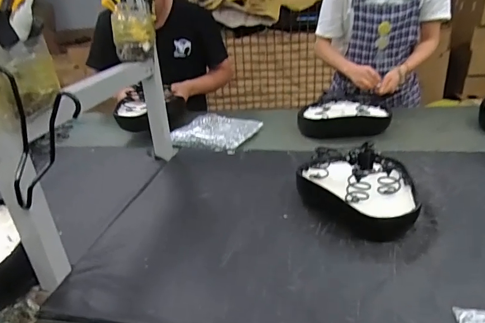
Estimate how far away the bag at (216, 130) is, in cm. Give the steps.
Opposite edges: (170, 136), (262, 123)
True size: about 30.6 cm
Size in the image = sqrt((262 - 170)^2 + (136 - 123)^2) = 93 px
Focal length: about 380 px
Depth = focal length * true size / size in the image = 380 * 30.6 / 93 = 125.0 cm
